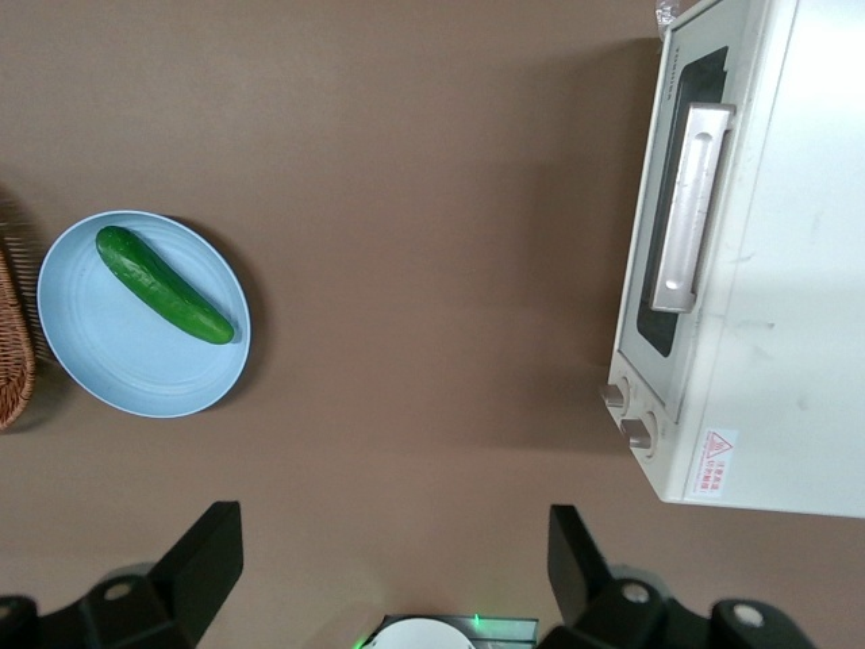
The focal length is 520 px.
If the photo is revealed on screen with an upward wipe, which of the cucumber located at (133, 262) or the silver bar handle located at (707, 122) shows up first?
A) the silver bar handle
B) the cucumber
B) the cucumber
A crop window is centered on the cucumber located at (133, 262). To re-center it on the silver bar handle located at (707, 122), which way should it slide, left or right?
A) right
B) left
A) right
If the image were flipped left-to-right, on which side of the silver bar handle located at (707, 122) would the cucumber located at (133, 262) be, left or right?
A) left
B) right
B) right
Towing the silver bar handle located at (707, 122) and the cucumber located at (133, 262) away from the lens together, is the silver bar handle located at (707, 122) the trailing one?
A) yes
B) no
A) yes
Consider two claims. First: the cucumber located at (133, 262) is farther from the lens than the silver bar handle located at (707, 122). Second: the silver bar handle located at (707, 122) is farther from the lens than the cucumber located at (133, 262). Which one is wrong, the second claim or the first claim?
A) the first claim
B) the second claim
B) the second claim
